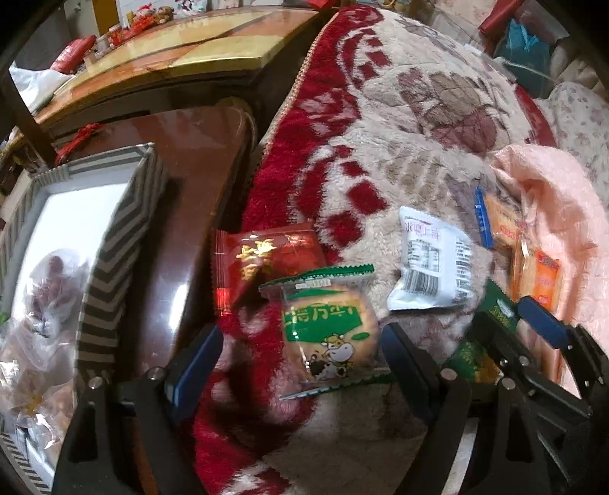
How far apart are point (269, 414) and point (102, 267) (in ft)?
0.399

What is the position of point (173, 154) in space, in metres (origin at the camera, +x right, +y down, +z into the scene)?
(-0.111, -0.094, 0.164)

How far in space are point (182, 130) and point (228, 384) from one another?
0.218 metres

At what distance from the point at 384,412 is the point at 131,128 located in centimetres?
34.5

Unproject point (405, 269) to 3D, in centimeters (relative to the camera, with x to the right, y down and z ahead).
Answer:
(6.3, 0.4, 13.0)

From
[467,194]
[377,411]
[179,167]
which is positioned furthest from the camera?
[467,194]

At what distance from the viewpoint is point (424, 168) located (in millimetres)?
189

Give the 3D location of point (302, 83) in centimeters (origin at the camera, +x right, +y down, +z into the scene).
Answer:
(0.1, -23.3, 23.8)

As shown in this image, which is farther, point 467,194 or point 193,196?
point 467,194

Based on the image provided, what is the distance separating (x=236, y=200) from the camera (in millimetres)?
166

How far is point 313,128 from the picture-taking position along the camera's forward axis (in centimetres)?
20.2

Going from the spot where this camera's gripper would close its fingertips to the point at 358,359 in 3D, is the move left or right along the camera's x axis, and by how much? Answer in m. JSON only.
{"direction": "right", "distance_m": 0.028}

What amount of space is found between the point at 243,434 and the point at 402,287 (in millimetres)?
130

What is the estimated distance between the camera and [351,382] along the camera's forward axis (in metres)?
0.104

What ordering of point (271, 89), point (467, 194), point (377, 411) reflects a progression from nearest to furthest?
point (377, 411) < point (467, 194) < point (271, 89)

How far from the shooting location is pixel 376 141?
0.195 meters

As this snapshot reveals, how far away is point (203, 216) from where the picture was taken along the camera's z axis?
14.3cm

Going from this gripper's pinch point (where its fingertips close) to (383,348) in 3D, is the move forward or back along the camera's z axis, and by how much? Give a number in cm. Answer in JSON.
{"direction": "back", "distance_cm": 2.6}

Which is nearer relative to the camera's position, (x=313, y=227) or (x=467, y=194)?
(x=313, y=227)

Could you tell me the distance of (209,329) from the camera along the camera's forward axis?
10.0 cm

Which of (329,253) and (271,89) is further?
(271,89)

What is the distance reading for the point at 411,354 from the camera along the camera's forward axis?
0.082m

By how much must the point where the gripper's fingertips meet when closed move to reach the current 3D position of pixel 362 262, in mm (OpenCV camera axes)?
(40, -35, 18)

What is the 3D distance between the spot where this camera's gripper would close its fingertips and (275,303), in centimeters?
2.0

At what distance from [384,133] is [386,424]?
0.807 feet

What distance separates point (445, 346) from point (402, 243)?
78 mm

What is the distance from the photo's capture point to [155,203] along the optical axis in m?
0.138
